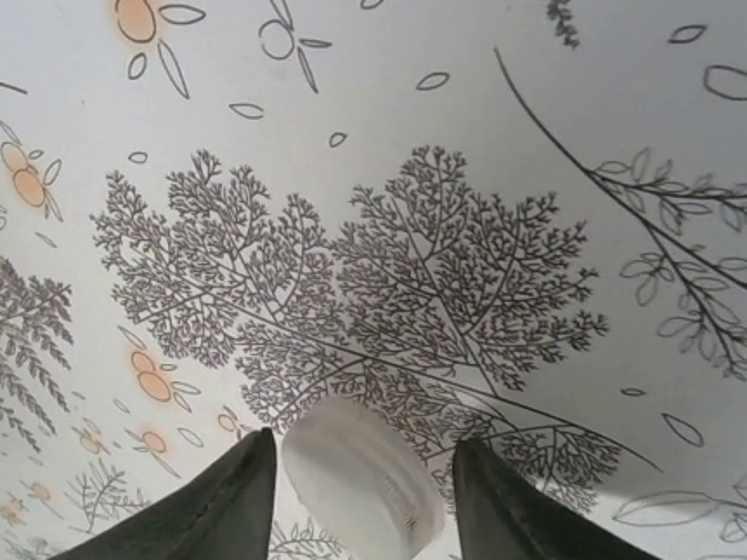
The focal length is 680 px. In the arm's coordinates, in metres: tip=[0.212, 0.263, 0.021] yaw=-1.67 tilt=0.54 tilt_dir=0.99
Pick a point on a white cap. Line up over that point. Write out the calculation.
White cap: pixel (363, 486)
Where the gripper would land: (364, 449)
Offset right in the image ≈ 0.003 m
Offset up in the image ≈ -0.006 m
Image right, in the arm's axes = (cos(yaw), sin(yaw)) = (cos(-1.67), sin(-1.67)) = (-0.099, -0.995)
Image up, in the arm's axes = (-sin(yaw), cos(yaw)) = (0.995, -0.099)
Move = offset right * image right + offset up * image up = 0.003 * (-0.099, -0.995) + (-0.006) * (0.995, -0.099) = (-0.006, -0.002) m
Goal = tip + move = (0.212, 0.263) + (-0.006, -0.002) = (0.206, 0.261) m
Distance to move = sqrt((-0.006)^2 + (-0.002)^2) = 0.006 m
Already lined up (within 0.02 m)? 0.006 < 0.02, so yes
